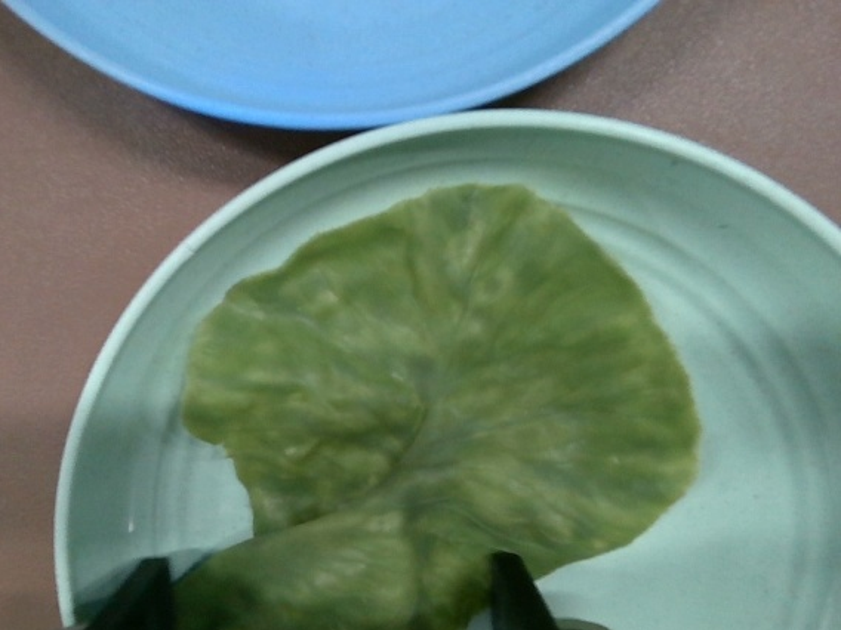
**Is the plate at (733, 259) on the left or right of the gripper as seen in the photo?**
Right

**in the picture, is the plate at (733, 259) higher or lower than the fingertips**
Higher

